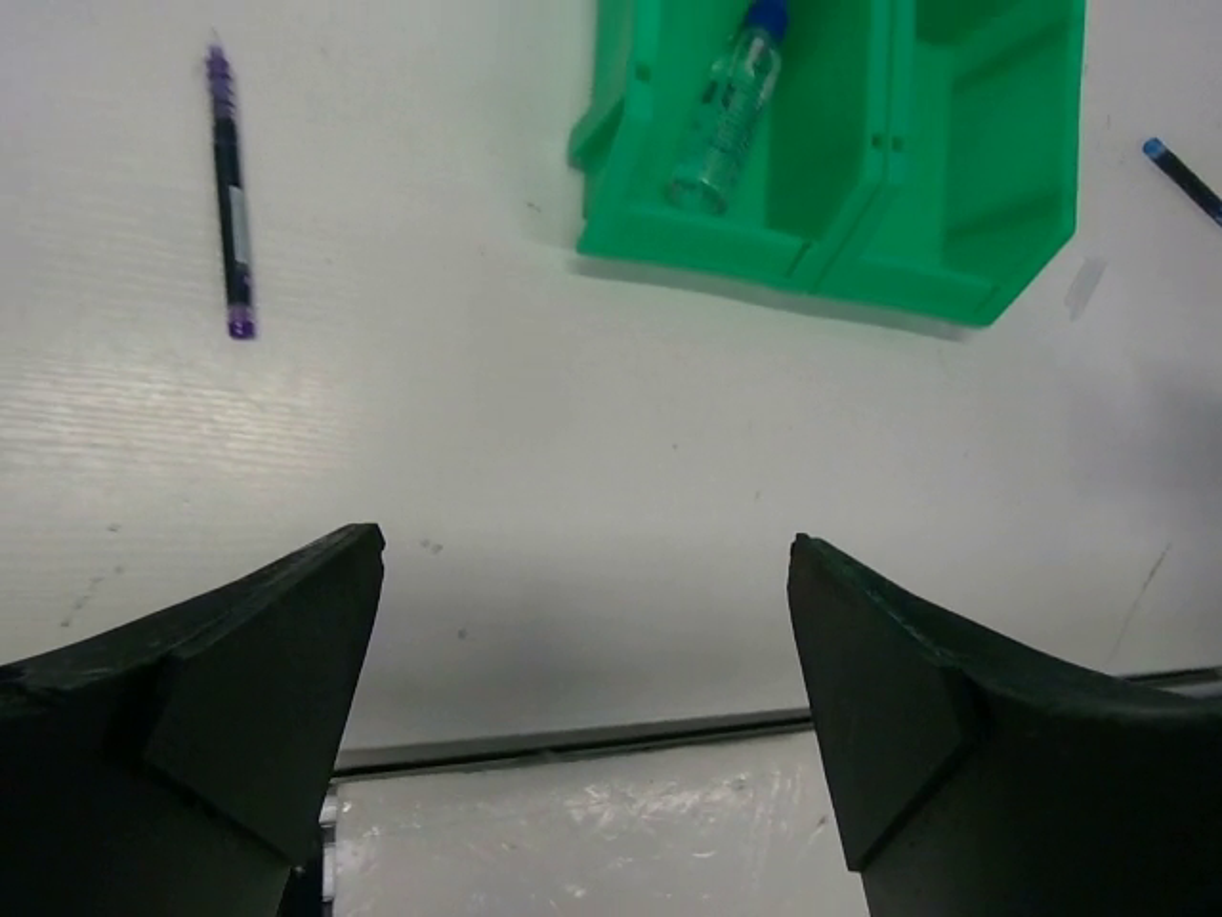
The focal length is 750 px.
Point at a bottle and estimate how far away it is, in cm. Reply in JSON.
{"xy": [739, 86], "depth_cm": 35.9}
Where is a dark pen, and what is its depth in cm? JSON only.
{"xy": [226, 153], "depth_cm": 29.2}
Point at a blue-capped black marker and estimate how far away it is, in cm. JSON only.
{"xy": [1173, 167], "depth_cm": 51.5}
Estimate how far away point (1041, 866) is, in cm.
6.5
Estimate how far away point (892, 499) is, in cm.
41.5
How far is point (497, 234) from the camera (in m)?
0.338
